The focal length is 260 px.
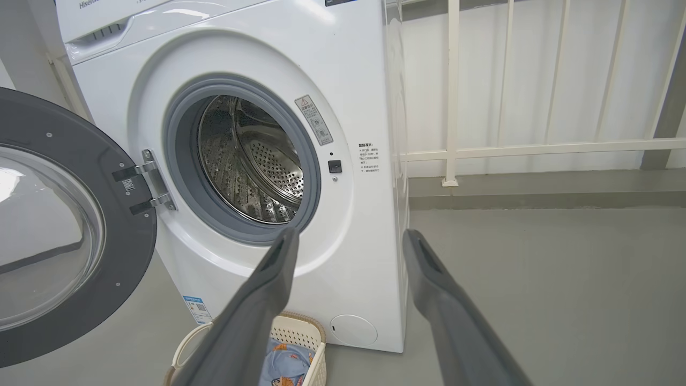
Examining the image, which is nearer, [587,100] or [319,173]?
[319,173]

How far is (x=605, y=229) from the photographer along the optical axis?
877 mm

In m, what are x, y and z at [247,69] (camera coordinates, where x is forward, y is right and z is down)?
(0.403, -0.144, -0.188)

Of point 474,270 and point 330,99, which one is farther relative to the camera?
point 474,270

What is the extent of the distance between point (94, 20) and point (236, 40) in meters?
0.273

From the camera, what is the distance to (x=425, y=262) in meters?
0.087

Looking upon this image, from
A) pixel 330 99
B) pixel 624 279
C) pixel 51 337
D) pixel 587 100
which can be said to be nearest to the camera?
pixel 330 99

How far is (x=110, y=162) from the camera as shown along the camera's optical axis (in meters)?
0.467

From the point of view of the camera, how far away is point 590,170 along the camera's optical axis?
1129 mm

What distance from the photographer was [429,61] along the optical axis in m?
1.069

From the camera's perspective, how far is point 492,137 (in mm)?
1134

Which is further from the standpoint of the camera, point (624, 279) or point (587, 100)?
point (587, 100)

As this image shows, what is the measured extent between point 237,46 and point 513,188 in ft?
3.856

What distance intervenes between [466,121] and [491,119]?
0.097 meters

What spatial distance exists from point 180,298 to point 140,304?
152mm

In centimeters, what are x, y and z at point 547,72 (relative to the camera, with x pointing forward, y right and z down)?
(97.2, 78.7, -45.7)

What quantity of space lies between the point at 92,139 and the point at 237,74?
0.940 ft

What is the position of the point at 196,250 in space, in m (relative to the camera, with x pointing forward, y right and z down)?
(0.590, -0.326, 0.131)

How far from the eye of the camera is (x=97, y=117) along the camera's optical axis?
1.623 ft

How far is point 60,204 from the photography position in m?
0.415

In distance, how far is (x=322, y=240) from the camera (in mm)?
503

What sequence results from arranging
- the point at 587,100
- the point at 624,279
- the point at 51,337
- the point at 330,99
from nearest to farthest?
the point at 330,99
the point at 51,337
the point at 624,279
the point at 587,100

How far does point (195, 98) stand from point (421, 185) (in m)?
1.032
